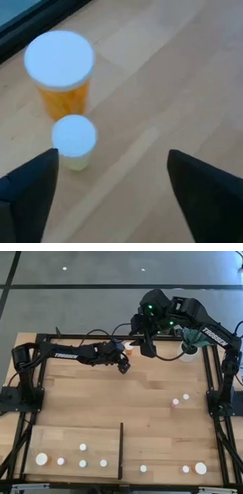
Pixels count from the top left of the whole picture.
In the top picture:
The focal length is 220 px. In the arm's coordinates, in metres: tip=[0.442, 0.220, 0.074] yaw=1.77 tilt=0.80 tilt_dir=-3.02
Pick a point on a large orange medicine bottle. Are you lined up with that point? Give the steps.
Large orange medicine bottle: at (58, 71)
Going straight down, the gripper lands at: (98, 187)
Gap right in the picture ≈ -0.032 m
Gap up in the picture ≈ 0.060 m
Picture right, in the arm's axes = (cos(yaw), sin(yaw)) = (cos(1.77), sin(1.77)) = (-0.198, 0.980)
Picture up, in the arm's axes = (-sin(yaw), cos(yaw)) = (-0.980, -0.198)
Move = gap right · picture right + gap up · picture up = -0.032 · (-0.198, 0.980) + 0.060 · (-0.980, -0.198) = (-0.052, -0.043) m
Goal = tip + move = (0.442, 0.220) + (-0.052, -0.043) = (0.390, 0.177) m
Length of the move = √((-0.052)² + (-0.043)²) = 0.067 m
Lined up (within 0.02 m)? 0.067 ≥ 0.02, so no
